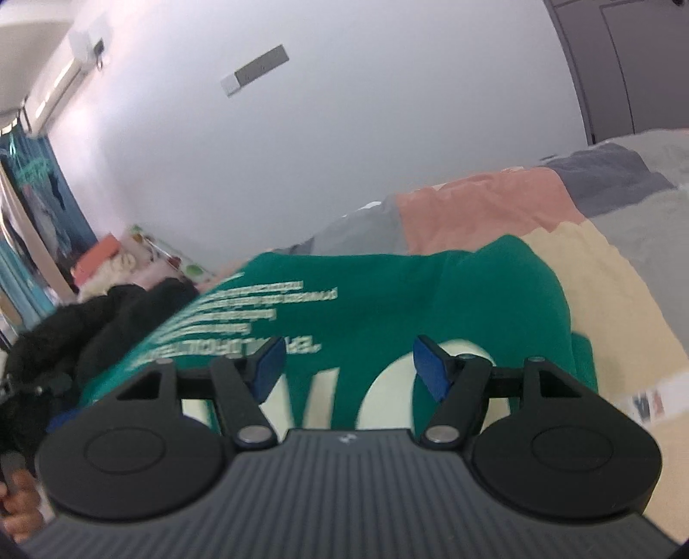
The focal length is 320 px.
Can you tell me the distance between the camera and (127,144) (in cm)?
145.1

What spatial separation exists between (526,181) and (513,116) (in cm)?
116.7

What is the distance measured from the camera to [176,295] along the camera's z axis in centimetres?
58.9

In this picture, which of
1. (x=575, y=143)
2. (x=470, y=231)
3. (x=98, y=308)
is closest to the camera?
(x=470, y=231)

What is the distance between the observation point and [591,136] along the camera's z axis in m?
1.182

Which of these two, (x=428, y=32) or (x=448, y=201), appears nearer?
(x=448, y=201)

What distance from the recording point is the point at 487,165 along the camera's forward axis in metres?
1.392

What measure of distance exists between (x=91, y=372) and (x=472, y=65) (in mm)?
1681

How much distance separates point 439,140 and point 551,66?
0.725 m

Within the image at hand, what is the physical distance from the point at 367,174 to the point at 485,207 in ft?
3.772

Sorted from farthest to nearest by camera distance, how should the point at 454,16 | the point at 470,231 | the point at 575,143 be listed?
the point at 575,143, the point at 454,16, the point at 470,231

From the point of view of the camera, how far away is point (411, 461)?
0.170 feet

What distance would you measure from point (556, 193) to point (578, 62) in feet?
4.324

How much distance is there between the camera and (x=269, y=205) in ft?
5.263

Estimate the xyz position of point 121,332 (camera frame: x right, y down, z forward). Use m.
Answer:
(-0.447, 0.127, 0.507)

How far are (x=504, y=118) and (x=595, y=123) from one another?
0.498 meters

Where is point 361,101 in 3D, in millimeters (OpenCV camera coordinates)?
(58, -741, 1299)

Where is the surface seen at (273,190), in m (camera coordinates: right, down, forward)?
(-0.380, -0.389, 1.562)

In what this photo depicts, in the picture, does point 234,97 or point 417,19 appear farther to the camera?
point 234,97

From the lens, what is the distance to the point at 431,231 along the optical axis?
1.366 feet

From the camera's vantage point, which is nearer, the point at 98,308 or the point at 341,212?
the point at 98,308

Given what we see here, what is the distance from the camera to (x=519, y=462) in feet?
0.152

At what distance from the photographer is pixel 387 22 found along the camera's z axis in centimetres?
108.7
